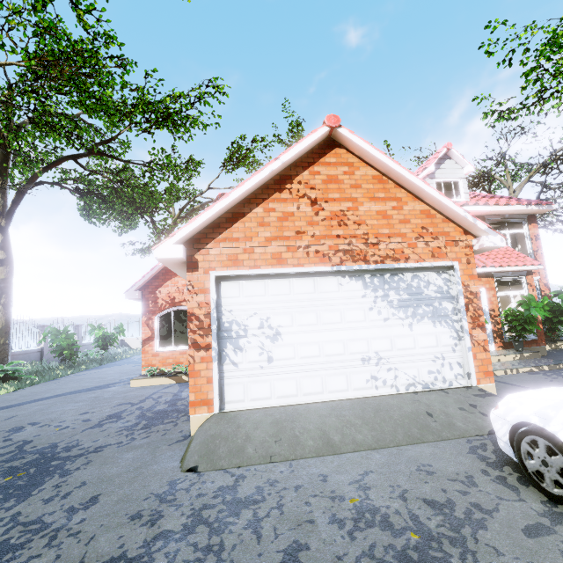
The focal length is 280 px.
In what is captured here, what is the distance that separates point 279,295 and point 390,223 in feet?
9.24

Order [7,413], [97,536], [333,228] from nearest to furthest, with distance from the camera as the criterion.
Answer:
1. [97,536]
2. [333,228]
3. [7,413]

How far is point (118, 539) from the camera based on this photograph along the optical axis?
2.59 meters

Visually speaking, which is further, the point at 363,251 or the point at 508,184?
the point at 508,184

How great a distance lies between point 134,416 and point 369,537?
562 centimetres

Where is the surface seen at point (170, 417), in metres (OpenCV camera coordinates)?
(-2.38, 2.91, 6.03)

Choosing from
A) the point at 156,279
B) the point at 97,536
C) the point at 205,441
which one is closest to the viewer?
the point at 97,536

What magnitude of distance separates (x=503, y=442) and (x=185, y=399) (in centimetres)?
668

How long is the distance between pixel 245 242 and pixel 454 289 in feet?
14.8

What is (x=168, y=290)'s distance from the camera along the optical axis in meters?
11.0

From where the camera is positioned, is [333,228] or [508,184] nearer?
[333,228]

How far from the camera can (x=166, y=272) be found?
11102mm

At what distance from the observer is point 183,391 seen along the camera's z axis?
8.42m

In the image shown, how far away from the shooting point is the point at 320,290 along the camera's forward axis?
5.68 meters

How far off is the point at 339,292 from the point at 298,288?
85cm

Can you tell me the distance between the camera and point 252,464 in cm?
379

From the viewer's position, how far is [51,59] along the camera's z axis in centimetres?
1116

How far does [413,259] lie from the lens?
5902mm

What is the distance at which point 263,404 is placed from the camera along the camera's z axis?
5238 mm

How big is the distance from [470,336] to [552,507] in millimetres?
3580

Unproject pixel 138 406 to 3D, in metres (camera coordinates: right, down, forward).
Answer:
(-3.56, 3.12, 7.02)

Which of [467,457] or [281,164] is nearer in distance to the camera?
[467,457]

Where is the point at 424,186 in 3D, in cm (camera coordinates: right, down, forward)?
(297, -196, 584)
